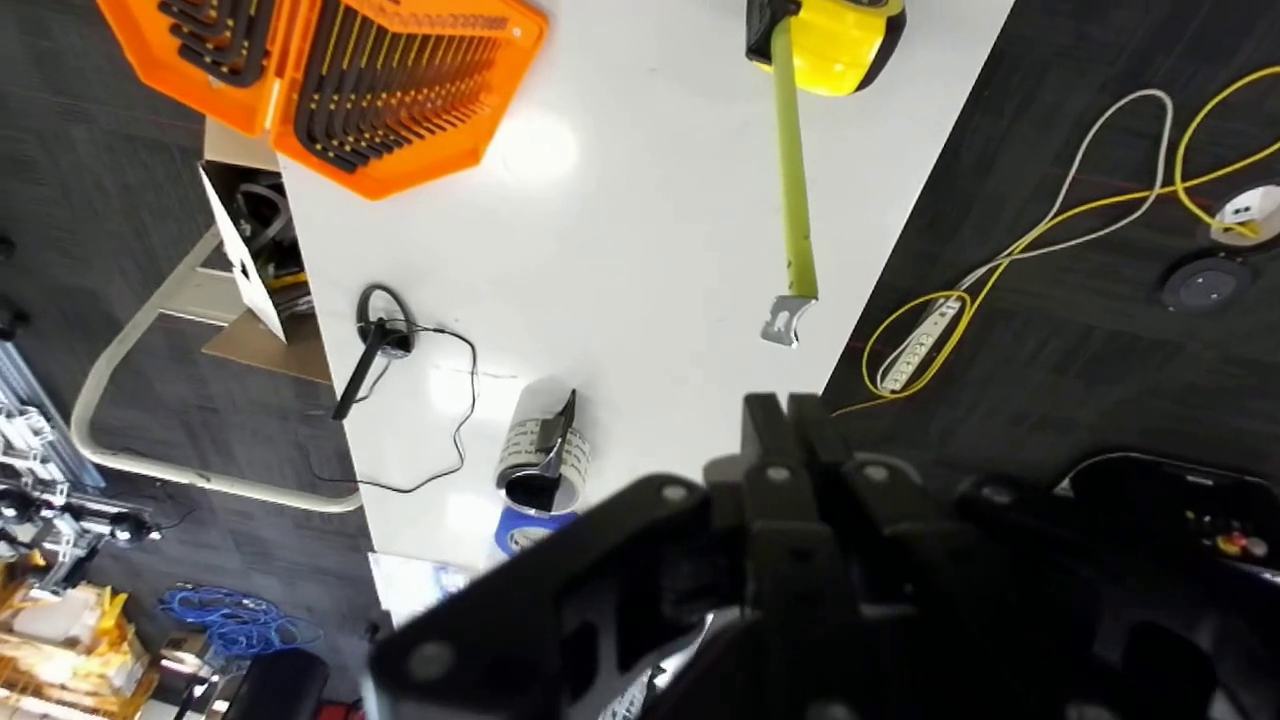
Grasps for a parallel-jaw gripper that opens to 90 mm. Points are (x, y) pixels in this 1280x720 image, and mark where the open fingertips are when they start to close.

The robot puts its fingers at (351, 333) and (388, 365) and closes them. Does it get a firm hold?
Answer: Yes

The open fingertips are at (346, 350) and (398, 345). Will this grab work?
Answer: Yes

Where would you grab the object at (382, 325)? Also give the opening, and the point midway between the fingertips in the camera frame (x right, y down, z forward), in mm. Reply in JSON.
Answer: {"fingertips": [[344, 332], [388, 369]], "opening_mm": 49, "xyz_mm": [-236, -8, 622]}

